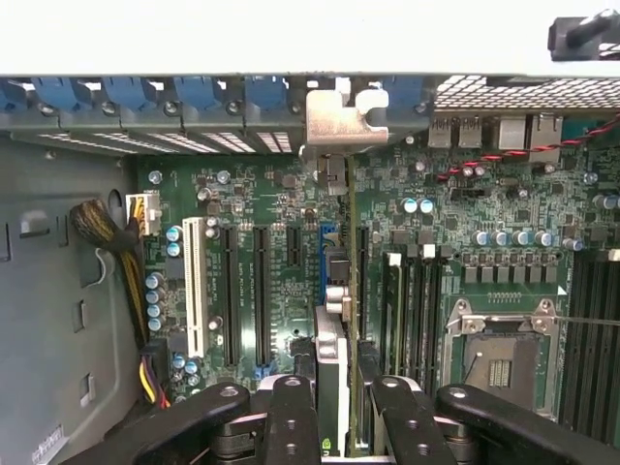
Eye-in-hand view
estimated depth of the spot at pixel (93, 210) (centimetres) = 16.9
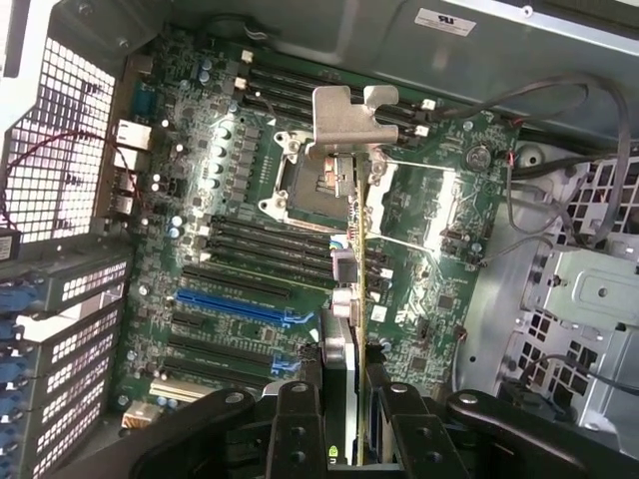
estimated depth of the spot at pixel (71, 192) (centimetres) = 25.1
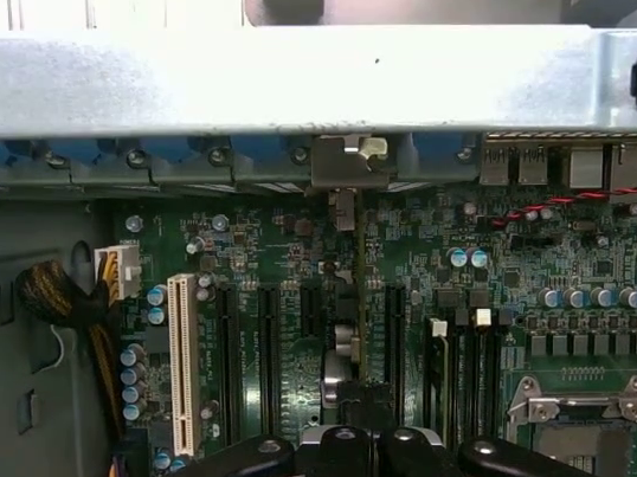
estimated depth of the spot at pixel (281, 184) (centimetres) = 13.7
